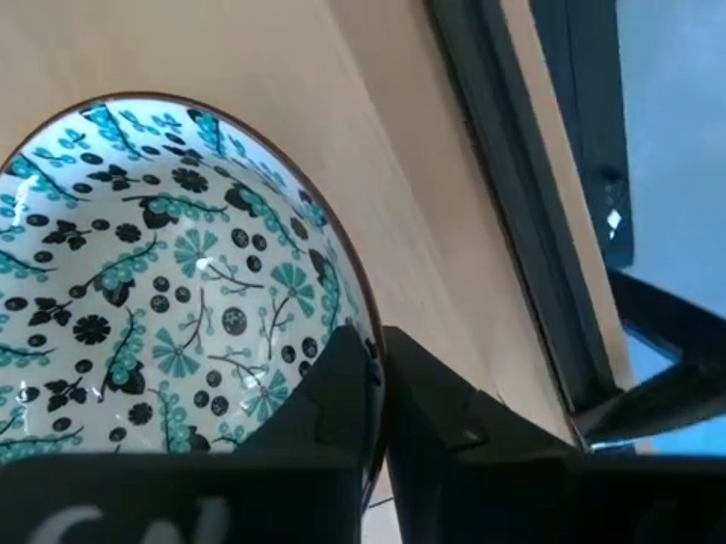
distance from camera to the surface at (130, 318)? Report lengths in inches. approximately 6.2 inches
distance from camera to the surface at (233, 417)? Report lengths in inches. approximately 6.2 inches
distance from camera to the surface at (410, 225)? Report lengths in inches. approximately 8.6 inches
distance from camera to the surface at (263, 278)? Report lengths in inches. approximately 5.9 inches
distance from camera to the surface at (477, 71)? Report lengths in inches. approximately 7.5 inches
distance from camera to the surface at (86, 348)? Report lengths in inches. approximately 6.0 inches
